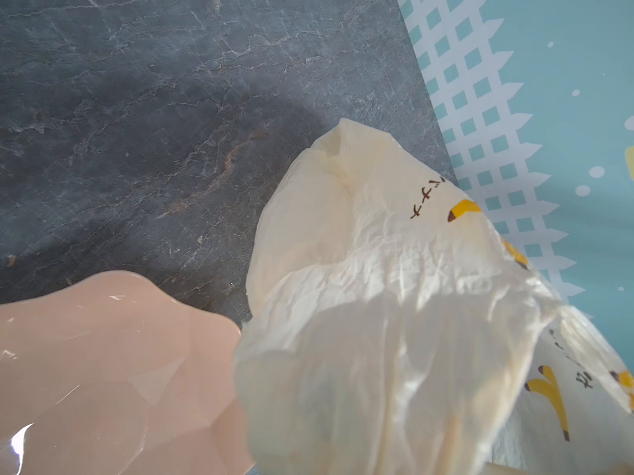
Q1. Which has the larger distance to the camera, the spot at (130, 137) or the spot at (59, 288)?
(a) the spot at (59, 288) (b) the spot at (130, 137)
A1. (b) the spot at (130, 137)

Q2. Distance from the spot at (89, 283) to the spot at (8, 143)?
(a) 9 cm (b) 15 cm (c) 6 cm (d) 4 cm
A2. (b) 15 cm

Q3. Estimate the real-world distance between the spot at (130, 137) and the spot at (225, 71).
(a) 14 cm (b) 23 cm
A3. (a) 14 cm

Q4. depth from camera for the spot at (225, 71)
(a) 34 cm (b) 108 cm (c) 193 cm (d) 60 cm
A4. (a) 34 cm

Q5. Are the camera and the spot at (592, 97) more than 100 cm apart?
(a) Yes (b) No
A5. (b) No

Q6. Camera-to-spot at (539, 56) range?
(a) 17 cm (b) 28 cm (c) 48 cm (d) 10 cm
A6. (c) 48 cm

